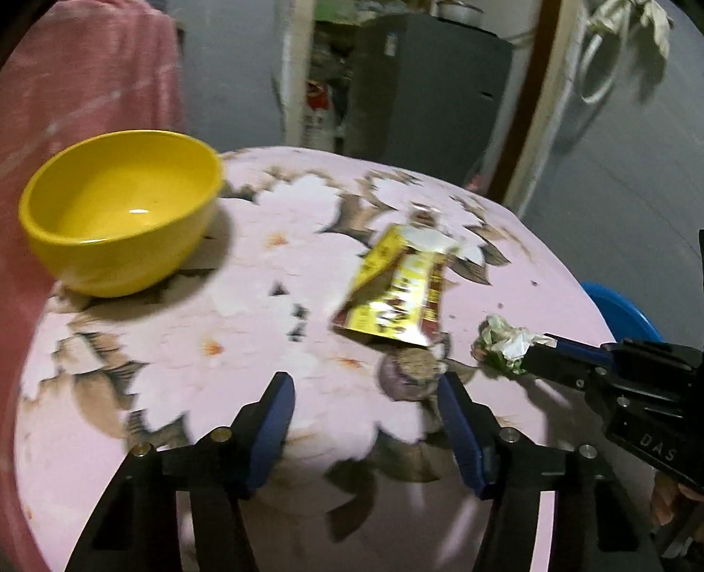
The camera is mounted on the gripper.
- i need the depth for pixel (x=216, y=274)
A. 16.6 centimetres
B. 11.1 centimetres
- A
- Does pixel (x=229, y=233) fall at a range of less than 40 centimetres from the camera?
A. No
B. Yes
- B
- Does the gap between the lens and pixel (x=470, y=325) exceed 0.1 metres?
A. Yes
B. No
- A
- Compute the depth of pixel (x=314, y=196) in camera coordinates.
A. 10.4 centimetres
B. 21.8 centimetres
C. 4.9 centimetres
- B
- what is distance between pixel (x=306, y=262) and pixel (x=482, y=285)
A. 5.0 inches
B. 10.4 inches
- A
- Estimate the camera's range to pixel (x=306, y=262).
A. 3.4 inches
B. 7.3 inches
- B
